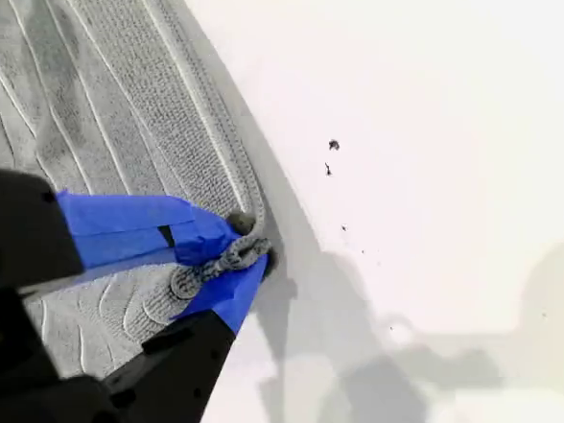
1. Quick one: the point at 335,379 nearer the lens than the point at 506,327? True or false?
False.
2. Figure out whether the point at 482,285 or the point at 256,349 is nearer the camera.
The point at 482,285.
3. So is the point at 465,104 further from the camera than 20cm, would you say? True or false?
False.
4. What's the range from the camera to the point at 416,101 (centimetres)?
13.6cm.
5. If I'm looking through this camera, how far away is the point at 530,248 (centimetres)?
12.8cm.
